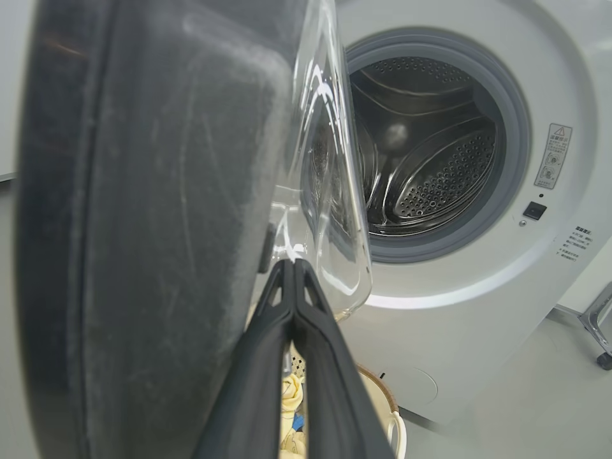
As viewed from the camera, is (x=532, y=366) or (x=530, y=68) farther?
(x=532, y=366)

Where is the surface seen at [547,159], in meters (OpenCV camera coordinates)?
(0.302, -0.087, 0.399)

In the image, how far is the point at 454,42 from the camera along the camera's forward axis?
368 millimetres

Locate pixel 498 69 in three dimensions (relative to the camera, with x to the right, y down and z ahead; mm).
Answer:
(227, -188, 370)

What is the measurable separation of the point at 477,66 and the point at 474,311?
34.3cm

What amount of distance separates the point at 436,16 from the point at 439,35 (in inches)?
0.80

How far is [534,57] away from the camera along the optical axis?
357 millimetres

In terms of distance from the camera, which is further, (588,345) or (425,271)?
(588,345)

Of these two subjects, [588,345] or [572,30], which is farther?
[588,345]

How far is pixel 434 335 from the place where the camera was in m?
0.528

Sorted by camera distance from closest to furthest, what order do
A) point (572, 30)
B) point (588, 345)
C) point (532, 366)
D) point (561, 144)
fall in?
1. point (572, 30)
2. point (561, 144)
3. point (532, 366)
4. point (588, 345)

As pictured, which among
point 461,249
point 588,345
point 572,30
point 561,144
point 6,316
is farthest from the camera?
point 588,345

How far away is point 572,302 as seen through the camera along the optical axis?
1.087 metres

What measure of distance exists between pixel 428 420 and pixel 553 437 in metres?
0.305

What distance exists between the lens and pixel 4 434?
1.335ft

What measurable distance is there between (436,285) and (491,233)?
11.2cm

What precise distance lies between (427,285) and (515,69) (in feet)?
1.035

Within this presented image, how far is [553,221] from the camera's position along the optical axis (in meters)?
0.419

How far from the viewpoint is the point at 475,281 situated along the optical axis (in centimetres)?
48.3

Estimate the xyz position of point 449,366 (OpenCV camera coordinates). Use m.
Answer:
(0.242, 0.233, 0.546)

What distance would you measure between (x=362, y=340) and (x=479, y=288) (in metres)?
0.214

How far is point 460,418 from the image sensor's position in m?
0.663

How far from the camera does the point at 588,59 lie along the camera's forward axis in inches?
13.20
